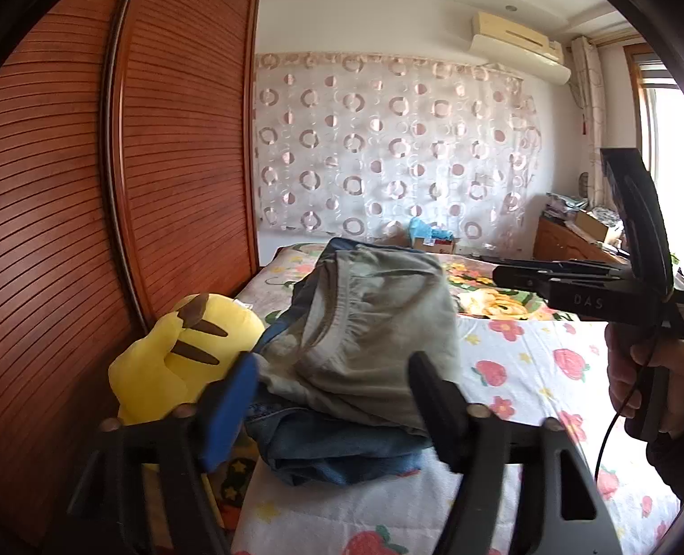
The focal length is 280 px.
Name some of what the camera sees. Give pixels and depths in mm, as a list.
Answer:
- white strawberry-print sheet (539, 390): 260 mm
- yellow plush toy (181, 359): 384 mm

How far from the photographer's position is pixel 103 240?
40.9cm

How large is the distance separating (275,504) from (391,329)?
17.0cm

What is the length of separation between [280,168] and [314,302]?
1794 millimetres

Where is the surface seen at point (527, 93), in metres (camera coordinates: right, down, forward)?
(1.370, -1.368, 1.363)

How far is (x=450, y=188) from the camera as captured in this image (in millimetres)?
1755

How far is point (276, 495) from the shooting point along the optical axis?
16.6cm

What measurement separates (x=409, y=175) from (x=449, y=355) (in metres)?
1.771

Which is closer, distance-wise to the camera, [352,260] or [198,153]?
[352,260]

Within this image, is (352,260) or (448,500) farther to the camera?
(352,260)

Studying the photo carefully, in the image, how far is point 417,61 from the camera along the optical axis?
1.407 meters

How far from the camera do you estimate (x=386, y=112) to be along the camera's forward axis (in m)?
1.587

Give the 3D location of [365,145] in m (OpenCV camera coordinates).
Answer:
(0.160, -0.875, 1.696)

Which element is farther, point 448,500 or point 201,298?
point 201,298

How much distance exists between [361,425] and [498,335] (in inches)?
11.65

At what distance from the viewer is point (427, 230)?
5.734 ft

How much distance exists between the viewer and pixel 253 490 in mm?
167

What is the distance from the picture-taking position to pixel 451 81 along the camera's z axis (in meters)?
1.434
